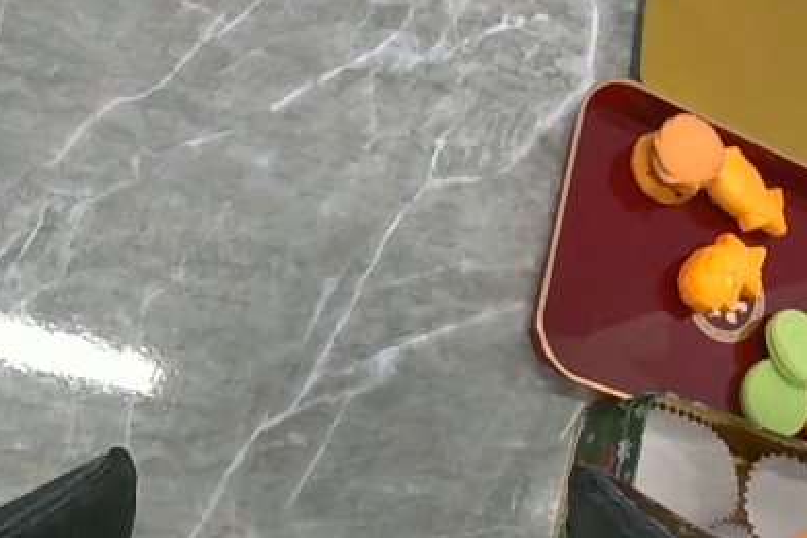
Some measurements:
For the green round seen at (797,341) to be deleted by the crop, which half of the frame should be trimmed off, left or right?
right
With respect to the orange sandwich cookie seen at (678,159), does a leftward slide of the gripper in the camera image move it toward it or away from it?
away from it
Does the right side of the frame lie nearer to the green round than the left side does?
yes
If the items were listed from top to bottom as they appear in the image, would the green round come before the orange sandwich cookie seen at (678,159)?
no
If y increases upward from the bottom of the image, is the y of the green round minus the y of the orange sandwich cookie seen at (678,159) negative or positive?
negative
